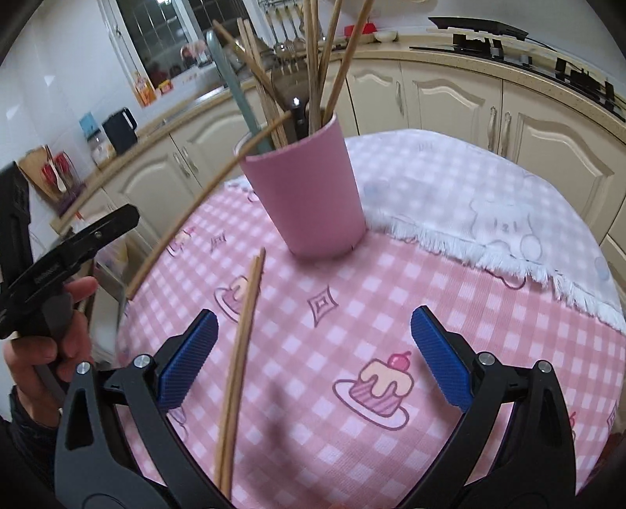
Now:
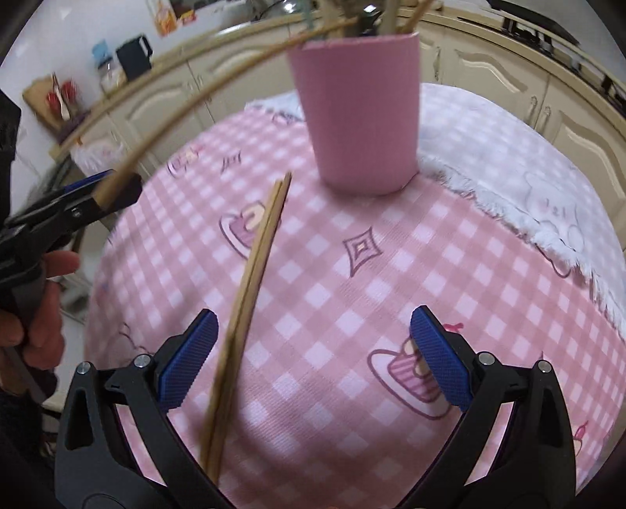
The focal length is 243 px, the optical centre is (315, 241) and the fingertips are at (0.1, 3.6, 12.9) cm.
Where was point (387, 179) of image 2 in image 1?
[338, 244]
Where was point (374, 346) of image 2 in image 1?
[336, 377]
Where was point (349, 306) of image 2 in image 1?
[315, 350]
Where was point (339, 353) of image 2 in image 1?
[311, 385]
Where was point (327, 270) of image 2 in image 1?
[296, 324]
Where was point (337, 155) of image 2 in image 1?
[293, 233]
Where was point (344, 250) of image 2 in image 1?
[308, 307]
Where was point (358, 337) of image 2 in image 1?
[324, 372]
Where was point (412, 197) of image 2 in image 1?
[362, 253]
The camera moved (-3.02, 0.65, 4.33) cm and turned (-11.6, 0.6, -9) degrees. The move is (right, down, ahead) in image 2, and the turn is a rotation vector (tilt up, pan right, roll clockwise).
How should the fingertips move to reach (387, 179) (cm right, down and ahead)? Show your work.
Same point in image 1: (338, 244)
Lens distortion: too large to triangulate
Estimated depth ≈ 15.7 cm
Right of the camera ≈ 5.0 cm
Down from the camera ≈ -4.2 cm
Offset = (right, down, depth) − fingertips = (5.0, -4.2, 15.7) − (0.1, 3.6, 12.9) = (4.9, -7.8, 2.8) cm
Between the fingers? no
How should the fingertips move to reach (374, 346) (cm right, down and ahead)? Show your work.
Same point in image 1: (336, 377)
Lens distortion: too large to triangulate
Estimated depth ≈ 11.6 cm
Right of the camera ≈ 3.1 cm
Down from the camera ≈ 5.5 cm
Offset = (right, down, depth) − fingertips = (3.1, 5.5, 11.6) − (0.1, 3.6, 12.9) = (3.0, 1.9, -1.3) cm
Between the fingers? maybe
